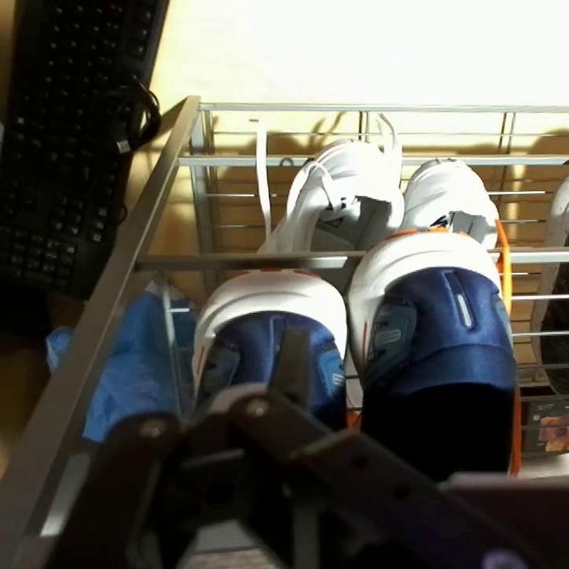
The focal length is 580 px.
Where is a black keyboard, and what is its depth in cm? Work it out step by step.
Position in the image: (87, 40)
Opposite edges: (6, 123), (117, 147)
Span in the image = sqrt((117 - 6)^2 + (147 - 123)^2) = 114 px
Real span: about 13.1 cm
Distance = focal length * real span / span in the image = 580 * 13.1 / 114 = 66.6 cm
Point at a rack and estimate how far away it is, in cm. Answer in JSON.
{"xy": [522, 152], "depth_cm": 79.8}
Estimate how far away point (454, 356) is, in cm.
28.2
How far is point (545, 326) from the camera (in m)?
0.64
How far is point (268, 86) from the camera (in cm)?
71.8
